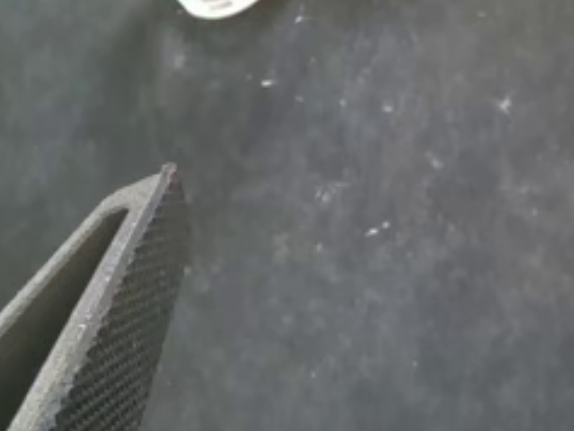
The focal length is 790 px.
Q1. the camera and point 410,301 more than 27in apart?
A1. No.

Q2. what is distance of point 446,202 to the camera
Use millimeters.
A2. 314mm.

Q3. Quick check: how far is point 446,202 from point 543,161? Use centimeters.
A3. 4.2cm.

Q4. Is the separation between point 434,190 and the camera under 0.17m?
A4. No.

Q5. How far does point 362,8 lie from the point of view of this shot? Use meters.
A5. 0.377m.

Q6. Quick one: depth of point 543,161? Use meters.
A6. 0.300m.

